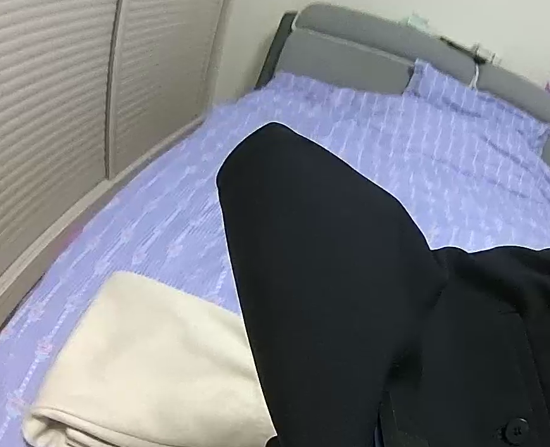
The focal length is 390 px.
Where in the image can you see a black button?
(514, 431)

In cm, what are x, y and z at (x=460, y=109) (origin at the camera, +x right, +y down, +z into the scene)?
(74.8, -51.7, 146.5)

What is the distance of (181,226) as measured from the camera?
66.8 cm

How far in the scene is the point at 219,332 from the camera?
17.70 inches

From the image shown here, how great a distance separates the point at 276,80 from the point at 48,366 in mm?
1486

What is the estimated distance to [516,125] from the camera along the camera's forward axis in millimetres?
1439

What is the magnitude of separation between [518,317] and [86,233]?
0.632 metres

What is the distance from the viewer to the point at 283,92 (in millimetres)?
1474

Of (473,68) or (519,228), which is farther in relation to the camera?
(473,68)

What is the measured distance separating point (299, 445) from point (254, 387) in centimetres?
34.3

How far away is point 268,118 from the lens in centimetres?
119.2

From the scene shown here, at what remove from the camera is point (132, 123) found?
5.238 ft

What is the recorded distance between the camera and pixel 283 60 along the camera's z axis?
5.560 ft

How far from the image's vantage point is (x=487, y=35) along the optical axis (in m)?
1.617

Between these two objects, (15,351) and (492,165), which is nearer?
(15,351)

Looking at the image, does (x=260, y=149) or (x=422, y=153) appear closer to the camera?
(x=260, y=149)

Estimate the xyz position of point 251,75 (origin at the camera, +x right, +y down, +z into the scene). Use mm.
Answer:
(-157, -844, 2096)

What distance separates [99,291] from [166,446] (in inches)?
9.21
